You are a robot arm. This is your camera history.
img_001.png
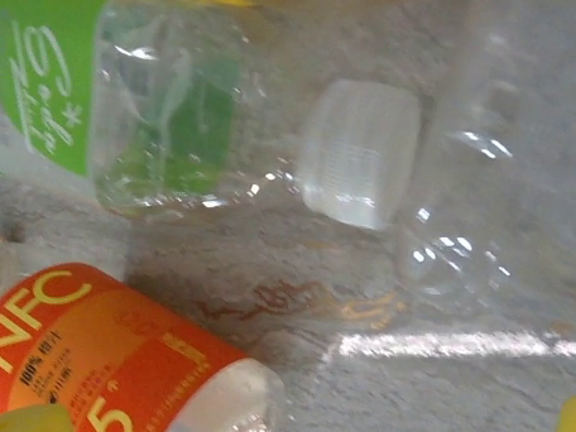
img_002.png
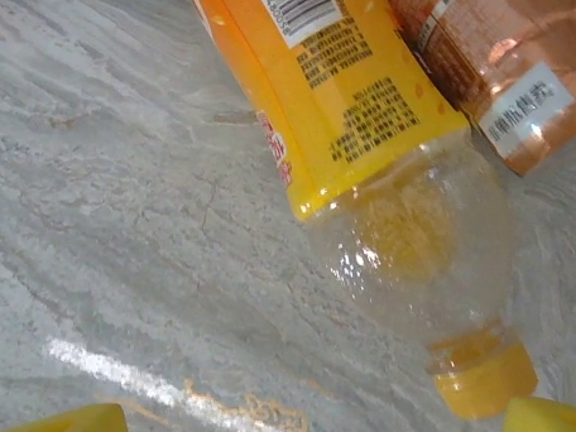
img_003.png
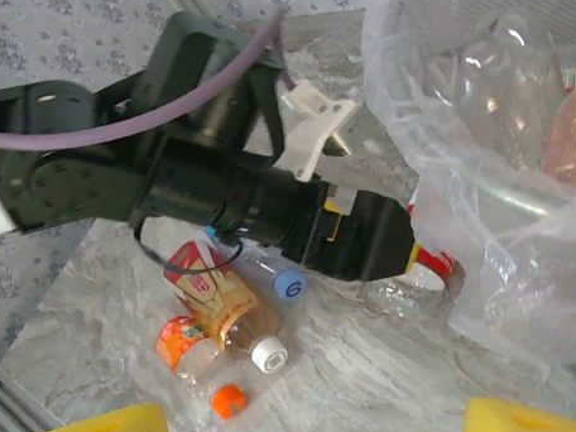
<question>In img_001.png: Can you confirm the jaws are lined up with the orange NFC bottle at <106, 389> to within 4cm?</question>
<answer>nope</answer>
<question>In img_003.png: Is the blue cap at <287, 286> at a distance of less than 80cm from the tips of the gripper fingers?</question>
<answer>yep</answer>
